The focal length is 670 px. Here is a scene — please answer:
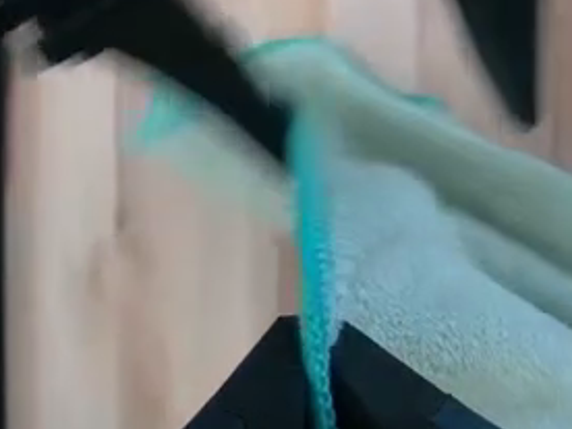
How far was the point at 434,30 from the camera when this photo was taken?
29.8 cm

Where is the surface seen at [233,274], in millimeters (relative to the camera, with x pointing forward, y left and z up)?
(342, 27, -31)

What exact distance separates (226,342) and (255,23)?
0.163 m

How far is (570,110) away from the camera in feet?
0.892

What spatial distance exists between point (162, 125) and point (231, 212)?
6.6cm

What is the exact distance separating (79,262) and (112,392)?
0.079 metres

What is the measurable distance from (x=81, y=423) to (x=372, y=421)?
35.6cm

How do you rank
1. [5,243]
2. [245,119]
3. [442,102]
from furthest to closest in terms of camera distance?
1. [5,243]
2. [442,102]
3. [245,119]

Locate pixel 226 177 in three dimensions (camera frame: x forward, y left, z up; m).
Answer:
(0.345, 0.031, 0.019)

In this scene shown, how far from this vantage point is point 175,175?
36.0cm

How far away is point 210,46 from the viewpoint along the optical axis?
0.405 feet

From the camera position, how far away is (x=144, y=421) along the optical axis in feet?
1.199

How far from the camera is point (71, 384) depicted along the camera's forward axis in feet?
1.287

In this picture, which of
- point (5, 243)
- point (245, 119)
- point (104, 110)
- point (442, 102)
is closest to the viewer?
point (245, 119)

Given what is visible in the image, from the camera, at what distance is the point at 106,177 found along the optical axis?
0.384 metres

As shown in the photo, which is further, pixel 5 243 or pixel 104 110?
pixel 5 243

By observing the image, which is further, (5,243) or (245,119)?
(5,243)

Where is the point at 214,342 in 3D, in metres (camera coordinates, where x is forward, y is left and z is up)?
(0.346, 0.038, -0.067)

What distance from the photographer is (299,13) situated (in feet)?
1.079

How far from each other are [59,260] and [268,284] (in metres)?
0.146

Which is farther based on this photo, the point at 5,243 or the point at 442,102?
the point at 5,243

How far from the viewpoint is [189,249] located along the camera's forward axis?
355mm

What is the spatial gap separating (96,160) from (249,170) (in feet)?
0.344
